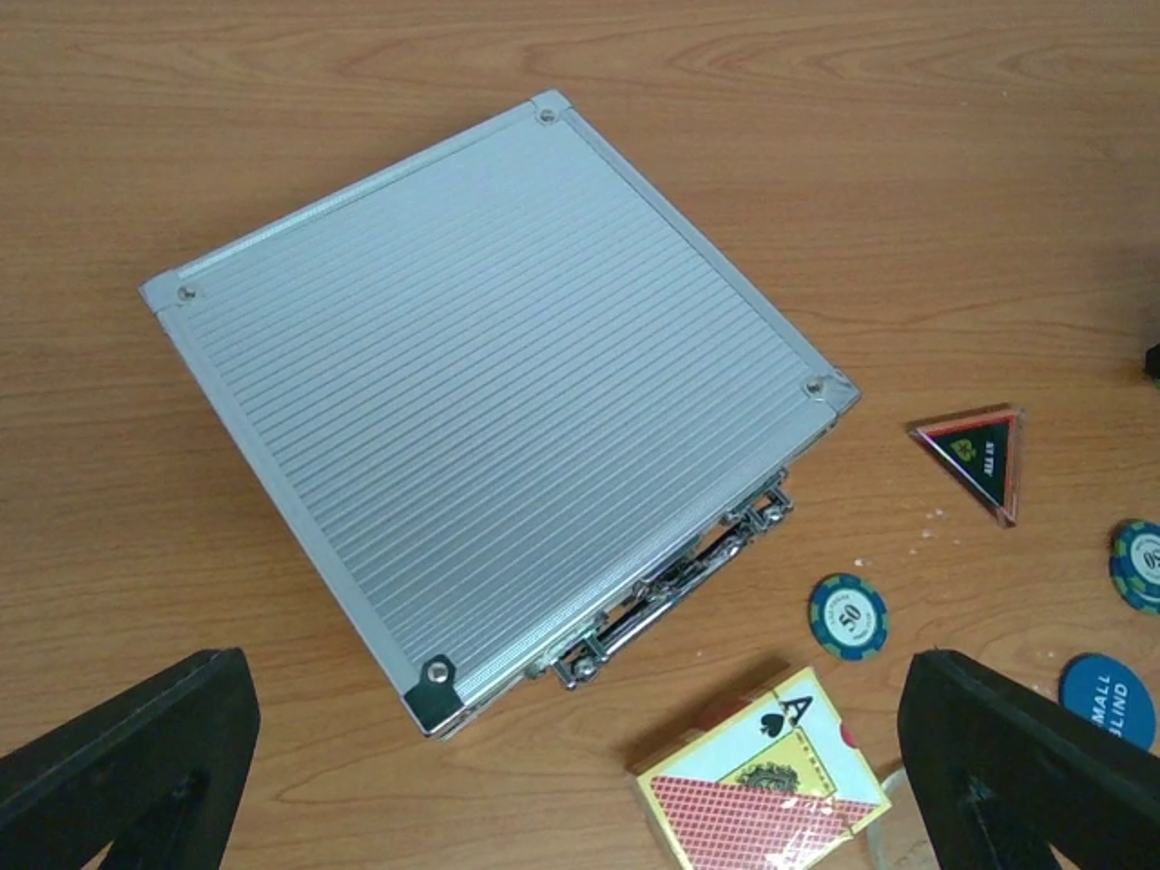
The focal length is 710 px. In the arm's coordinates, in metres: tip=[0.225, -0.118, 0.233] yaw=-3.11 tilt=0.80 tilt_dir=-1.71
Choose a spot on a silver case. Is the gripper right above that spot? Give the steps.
Silver case: pixel (501, 388)
Going straight down, the gripper lands at: (503, 698)
Gap right in the image ≈ -0.005 m
Gap up in the image ≈ 0.108 m
Image right, in the arm's axes = (cos(yaw), sin(yaw)) = (cos(-3.11), sin(-3.11)) = (-1.000, -0.032)
Image up, in the arm's axes = (-sin(yaw), cos(yaw)) = (0.032, -1.000)
Move = gap right * image right + gap up * image up = -0.005 * (-1.000, -0.032) + 0.108 * (0.032, -1.000) = (0.008, -0.108) m
New position = tip + move = (0.225, -0.118) + (0.008, -0.108) = (0.233, -0.226) m
Length of the move = sqrt(0.008^2 + (-0.108)^2) = 0.108 m
Lined up (within 0.02 m)? 0.108 >= 0.02, so no
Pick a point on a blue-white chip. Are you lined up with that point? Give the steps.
Blue-white chip: pixel (847, 608)
Going straight down, the gripper lands at: (503, 698)
Gap right in the image ≈ 0.166 m
Gap up in the image ≈ 0.040 m
Image right, in the arm's axes = (cos(yaw), sin(yaw)) = (cos(-3.11), sin(-3.11)) = (-1.000, -0.032)
Image up, in the arm's axes = (-sin(yaw), cos(yaw)) = (0.032, -1.000)
Move = gap right * image right + gap up * image up = 0.166 * (-1.000, -0.032) + 0.040 * (0.032, -1.000) = (-0.165, -0.045) m
New position = tip + move = (0.225, -0.118) + (-0.165, -0.045) = (0.060, -0.163) m
Length of the move = sqrt((-0.165)^2 + (-0.045)^2) = 0.171 m
Lined up (within 0.02 m)? 0.171 >= 0.02, so no
